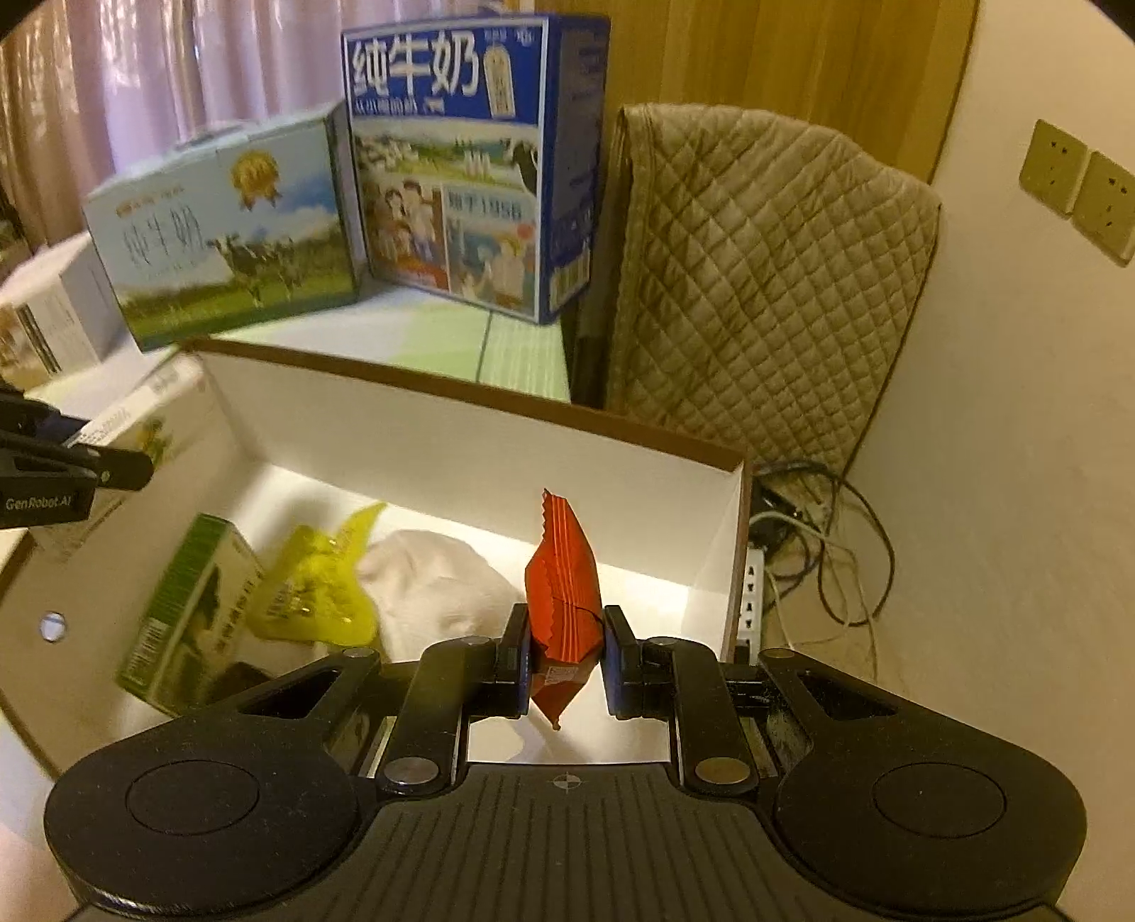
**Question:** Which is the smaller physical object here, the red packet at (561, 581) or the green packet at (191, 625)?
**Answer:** the red packet

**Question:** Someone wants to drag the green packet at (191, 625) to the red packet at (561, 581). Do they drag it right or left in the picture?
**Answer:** right

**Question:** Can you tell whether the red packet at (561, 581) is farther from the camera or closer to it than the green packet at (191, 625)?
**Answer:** closer

